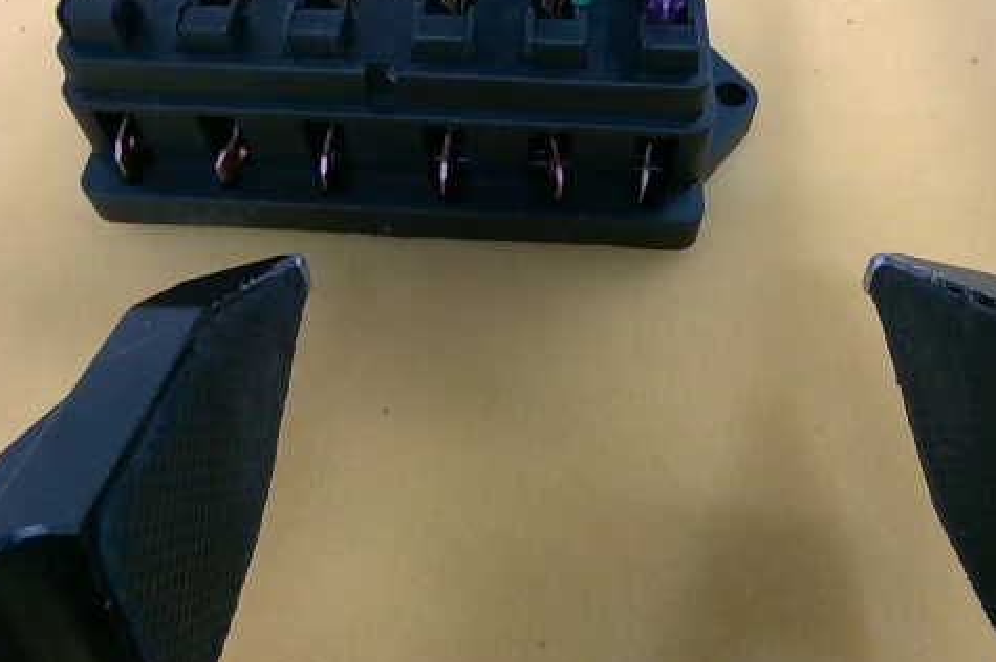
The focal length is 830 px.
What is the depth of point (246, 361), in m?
0.082
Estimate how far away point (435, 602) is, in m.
0.099
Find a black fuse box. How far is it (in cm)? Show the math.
Position in the image: (340, 63)
Edge pixels: (59, 49), (748, 84)
Apparent span = sqrt((748 - 59)^2 + (84 - 49)^2) = 690 px
Real span ≈ 10.1 cm
Depth = focal length * real span / apparent span = 830 * 10.1 / 690 = 12.1 cm
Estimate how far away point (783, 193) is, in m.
0.131
